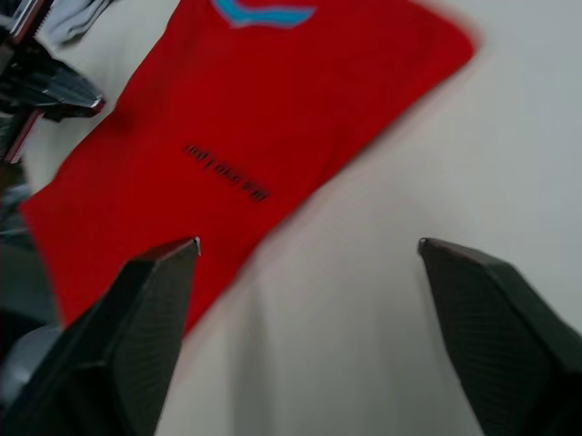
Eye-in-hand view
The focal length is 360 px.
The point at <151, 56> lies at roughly 26.5 cm from the camera.
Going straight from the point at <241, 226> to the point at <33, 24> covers 18.5 cm.
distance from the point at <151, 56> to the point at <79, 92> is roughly 7.2 cm
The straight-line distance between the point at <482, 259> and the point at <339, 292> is 6.7 cm.
